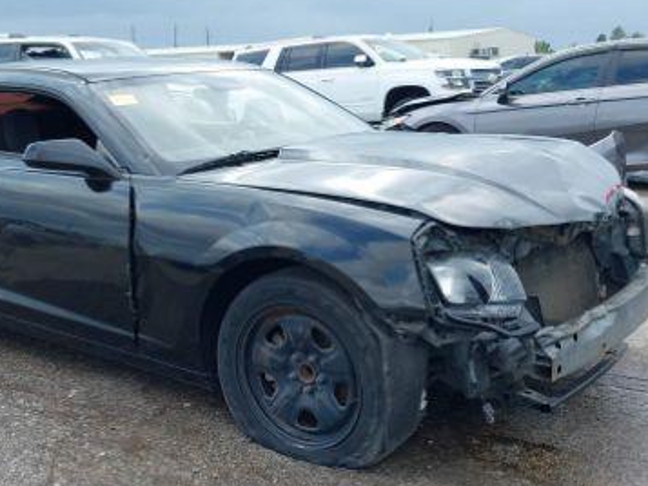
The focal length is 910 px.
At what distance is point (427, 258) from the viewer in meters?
3.14

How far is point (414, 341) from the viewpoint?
10.2 ft

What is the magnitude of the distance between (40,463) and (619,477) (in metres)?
2.20

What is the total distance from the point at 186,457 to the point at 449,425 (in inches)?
43.3

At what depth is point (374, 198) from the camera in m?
3.32

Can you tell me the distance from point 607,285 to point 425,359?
48.8 inches

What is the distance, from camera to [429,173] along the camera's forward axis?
3.60 meters

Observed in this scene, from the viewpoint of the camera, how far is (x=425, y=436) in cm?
372

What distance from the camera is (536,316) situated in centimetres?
342

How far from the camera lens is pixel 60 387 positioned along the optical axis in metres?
4.29

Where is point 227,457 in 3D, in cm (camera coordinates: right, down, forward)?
(-38, 84, 354)

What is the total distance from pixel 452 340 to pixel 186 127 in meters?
1.74

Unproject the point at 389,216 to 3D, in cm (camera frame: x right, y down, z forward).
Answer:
(23, -9, 322)

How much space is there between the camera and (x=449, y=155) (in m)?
3.89

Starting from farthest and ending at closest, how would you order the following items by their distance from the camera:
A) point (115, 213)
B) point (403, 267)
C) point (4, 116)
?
1. point (4, 116)
2. point (115, 213)
3. point (403, 267)

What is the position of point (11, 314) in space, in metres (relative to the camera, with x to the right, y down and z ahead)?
(-1.52, 0.35, 4.35)

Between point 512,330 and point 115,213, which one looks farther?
point 115,213

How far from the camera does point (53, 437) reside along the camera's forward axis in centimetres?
374

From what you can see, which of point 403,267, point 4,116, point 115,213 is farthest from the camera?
point 4,116

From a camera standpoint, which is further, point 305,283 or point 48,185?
point 48,185

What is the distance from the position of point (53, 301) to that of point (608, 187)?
2.53 meters

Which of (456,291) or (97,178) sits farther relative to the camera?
(97,178)

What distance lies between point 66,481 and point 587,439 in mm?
2049
